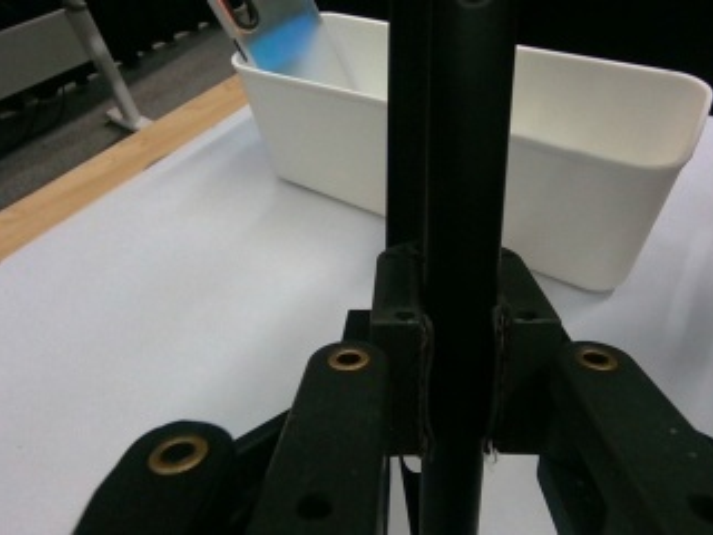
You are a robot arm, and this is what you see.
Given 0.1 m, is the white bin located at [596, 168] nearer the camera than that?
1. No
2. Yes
1.
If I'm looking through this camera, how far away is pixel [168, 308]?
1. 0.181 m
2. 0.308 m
2.
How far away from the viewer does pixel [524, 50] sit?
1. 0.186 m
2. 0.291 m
2.
